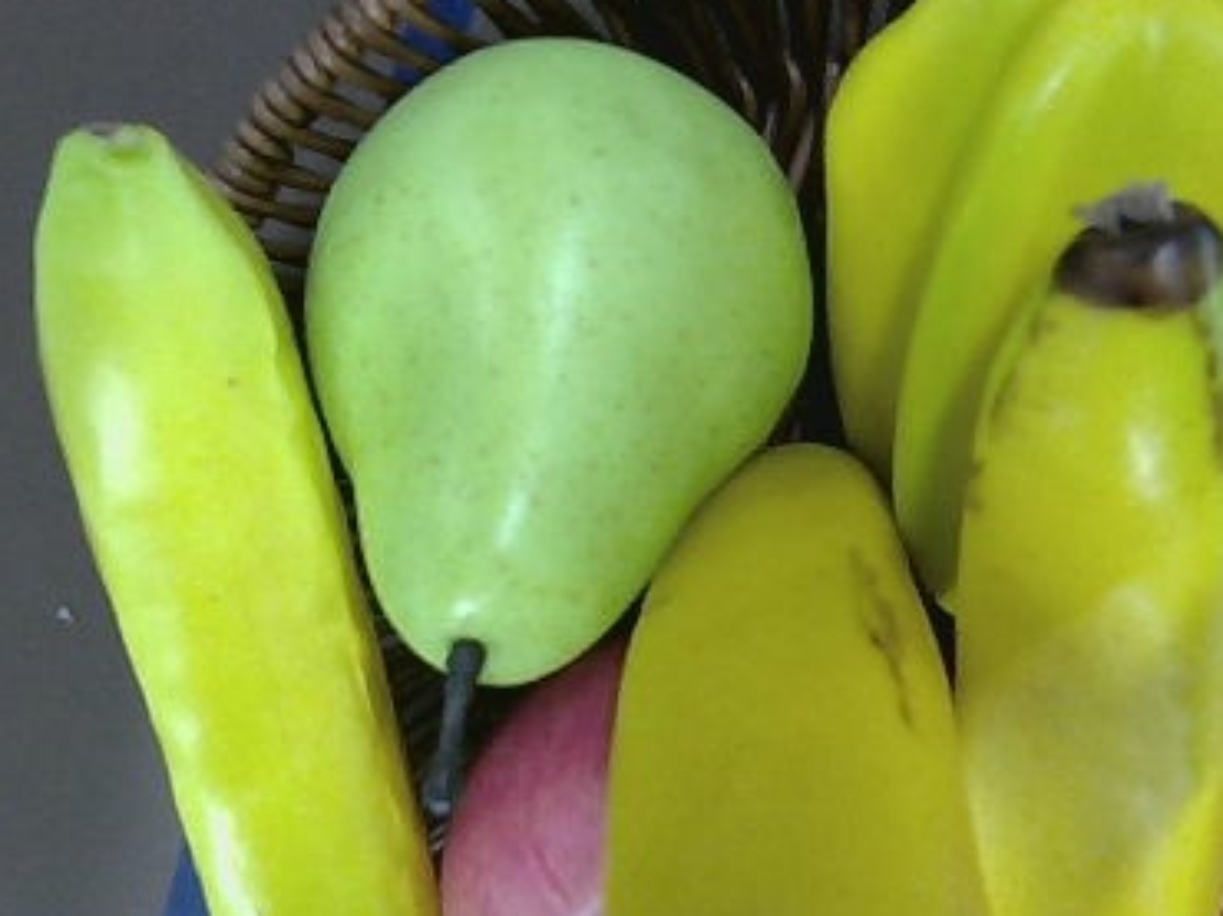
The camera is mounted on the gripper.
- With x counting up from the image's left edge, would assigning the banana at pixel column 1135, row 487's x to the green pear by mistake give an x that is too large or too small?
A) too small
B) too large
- B) too large
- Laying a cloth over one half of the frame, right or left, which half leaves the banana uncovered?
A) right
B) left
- B) left
